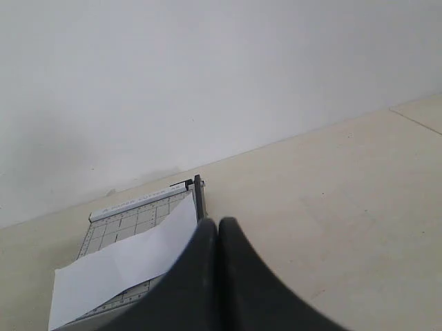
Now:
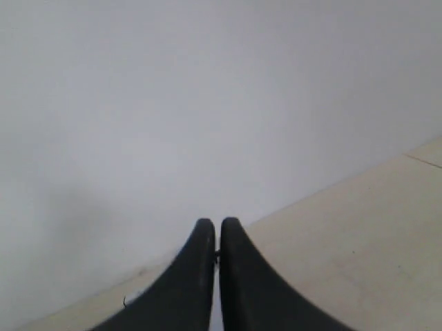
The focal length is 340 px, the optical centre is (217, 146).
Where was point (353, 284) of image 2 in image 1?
[318, 222]
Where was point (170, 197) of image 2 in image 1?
[148, 122]
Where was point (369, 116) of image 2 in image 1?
[363, 63]
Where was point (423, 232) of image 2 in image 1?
[394, 182]
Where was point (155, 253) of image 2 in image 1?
[126, 176]
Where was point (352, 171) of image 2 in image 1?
[335, 119]
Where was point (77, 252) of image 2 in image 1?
[45, 165]
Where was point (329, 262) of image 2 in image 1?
[297, 200]
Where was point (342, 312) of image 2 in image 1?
[303, 245]
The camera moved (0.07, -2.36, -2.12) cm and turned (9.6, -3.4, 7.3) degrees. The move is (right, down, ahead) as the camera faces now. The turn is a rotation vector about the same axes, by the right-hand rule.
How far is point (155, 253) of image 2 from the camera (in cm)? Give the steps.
In image 1: (126, 176)
Lens distortion: small
Without the rotation = (126, 176) rotated by (-9.6, 3.4, -7.3) degrees = (153, 244)
Parallax in y = 244 - 253 = -9 px, too small to triangulate
Estimated depth ≈ 72.1 cm
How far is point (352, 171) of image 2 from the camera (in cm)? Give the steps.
In image 1: (335, 119)
Lens distortion: small
Without the rotation = (335, 119) rotated by (-9.6, 3.4, -7.3) degrees = (357, 160)
Parallax in y = 160 - 171 = -11 px
Pixels from centre = 160 - 146 = 14 px
Depth = (focal length · move down - pixels from centre · move ahead) / parallax = (340 · (-2.36) - 14 · (-2.12)) / (-11) = (-802.4 - (-29.68)) / (-11) = -772.72 / (-11) = 70.2 cm
